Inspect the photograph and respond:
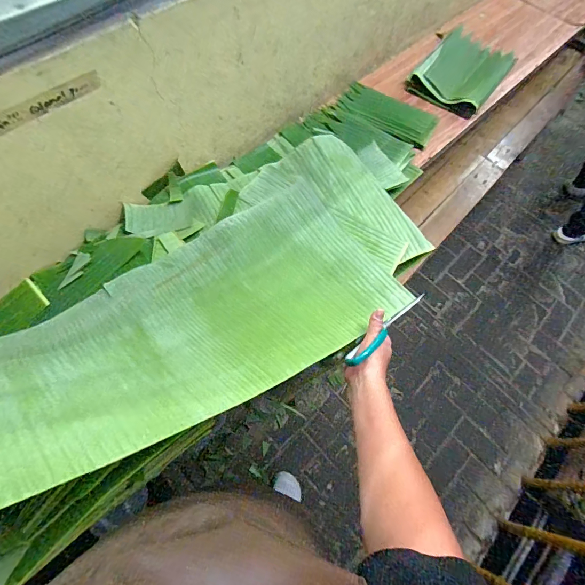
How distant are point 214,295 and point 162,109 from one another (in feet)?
1.060

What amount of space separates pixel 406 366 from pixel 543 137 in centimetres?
136.0

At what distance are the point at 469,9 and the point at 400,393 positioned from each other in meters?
1.289

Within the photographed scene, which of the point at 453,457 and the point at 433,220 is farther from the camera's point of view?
the point at 453,457

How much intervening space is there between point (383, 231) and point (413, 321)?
2.831 ft

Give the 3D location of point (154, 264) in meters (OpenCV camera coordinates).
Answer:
(-0.253, -0.051, 0.628)

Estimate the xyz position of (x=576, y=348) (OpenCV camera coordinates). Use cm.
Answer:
(118.3, 23.4, 142.8)

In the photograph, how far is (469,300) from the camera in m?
1.506

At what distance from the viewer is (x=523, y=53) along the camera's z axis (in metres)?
1.002

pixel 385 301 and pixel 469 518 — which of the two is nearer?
pixel 385 301

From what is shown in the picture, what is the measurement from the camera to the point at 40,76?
0.431 meters

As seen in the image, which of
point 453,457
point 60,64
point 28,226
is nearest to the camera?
point 60,64

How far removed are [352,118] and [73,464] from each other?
2.839 ft

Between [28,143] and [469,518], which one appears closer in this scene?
[28,143]

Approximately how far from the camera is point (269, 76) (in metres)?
0.691

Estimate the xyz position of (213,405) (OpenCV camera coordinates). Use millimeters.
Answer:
(-97, 139, 421)

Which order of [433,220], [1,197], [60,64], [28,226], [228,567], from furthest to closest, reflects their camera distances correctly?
[433,220] → [28,226] → [1,197] → [60,64] → [228,567]

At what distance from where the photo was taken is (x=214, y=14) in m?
0.530

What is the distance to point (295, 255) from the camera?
66.2 centimetres

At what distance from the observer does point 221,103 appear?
656 mm

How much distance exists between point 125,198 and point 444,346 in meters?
1.296

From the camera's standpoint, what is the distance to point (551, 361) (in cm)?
142.4

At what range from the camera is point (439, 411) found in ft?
4.336
